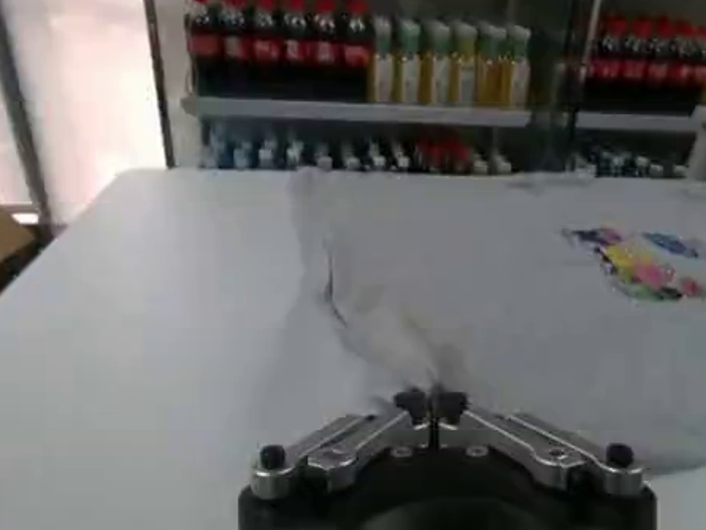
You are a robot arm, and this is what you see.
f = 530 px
Q1. What is the distance between the camera and the spot at pixel 394,88?
A1. 134.3 centimetres

Q2. Locate the cloth with one point.
A2. 556,308

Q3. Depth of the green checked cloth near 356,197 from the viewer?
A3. I don't see a green checked cloth.

